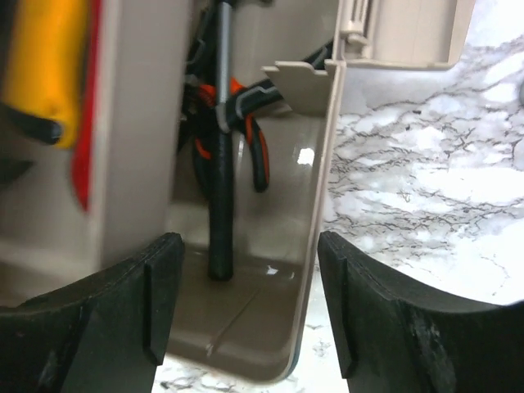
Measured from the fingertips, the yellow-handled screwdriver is 11 cm away.
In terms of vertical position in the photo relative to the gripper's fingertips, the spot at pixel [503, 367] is further down.
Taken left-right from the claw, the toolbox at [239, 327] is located 1 cm to the left.
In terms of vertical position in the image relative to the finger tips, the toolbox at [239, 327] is further down.
